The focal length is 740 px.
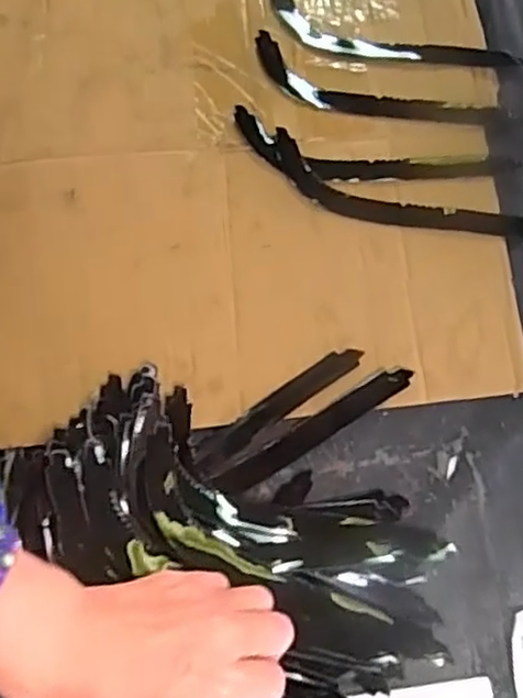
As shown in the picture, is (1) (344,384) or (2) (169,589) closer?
(2) (169,589)

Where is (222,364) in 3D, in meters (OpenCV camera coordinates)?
(-0.026, 0.009, 0.524)

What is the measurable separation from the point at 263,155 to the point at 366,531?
0.907 feet

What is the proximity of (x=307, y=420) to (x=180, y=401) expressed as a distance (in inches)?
3.34

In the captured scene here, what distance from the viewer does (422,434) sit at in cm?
50.3

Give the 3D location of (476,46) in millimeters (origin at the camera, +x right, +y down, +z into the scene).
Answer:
(174, -245, 565)

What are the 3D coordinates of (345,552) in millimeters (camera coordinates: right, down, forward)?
(53, 122, 479)

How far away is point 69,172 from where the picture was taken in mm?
560

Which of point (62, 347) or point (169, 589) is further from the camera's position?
point (62, 347)

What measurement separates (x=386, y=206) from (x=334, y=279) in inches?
2.74

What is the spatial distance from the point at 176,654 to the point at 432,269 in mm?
288

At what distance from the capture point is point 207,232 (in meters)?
0.539

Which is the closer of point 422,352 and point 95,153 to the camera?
point 422,352

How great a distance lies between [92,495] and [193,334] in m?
0.125

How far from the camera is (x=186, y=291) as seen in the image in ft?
1.753

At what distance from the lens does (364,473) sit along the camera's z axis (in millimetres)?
503

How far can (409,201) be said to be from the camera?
0.536 metres

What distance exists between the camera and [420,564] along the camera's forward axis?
0.476m

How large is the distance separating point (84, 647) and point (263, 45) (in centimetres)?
44.0

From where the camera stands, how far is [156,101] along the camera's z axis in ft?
1.862

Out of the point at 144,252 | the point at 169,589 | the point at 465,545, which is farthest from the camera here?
the point at 144,252

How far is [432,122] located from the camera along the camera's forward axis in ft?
1.802

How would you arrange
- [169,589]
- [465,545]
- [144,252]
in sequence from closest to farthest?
[169,589]
[465,545]
[144,252]
